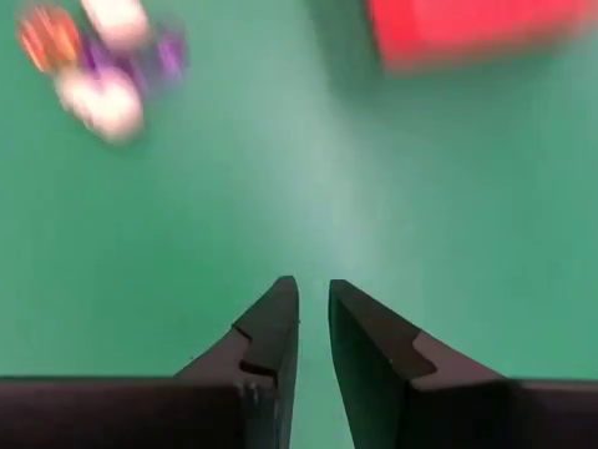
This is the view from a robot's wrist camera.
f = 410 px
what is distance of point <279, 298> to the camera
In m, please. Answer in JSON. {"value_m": 0.089}
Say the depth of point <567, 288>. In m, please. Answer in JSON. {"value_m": 0.211}
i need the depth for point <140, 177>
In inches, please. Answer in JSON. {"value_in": 6.8}
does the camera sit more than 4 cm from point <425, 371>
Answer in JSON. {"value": true}
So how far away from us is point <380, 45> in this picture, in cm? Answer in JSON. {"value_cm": 20.2}
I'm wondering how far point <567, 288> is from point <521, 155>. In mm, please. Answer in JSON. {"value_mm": 72}
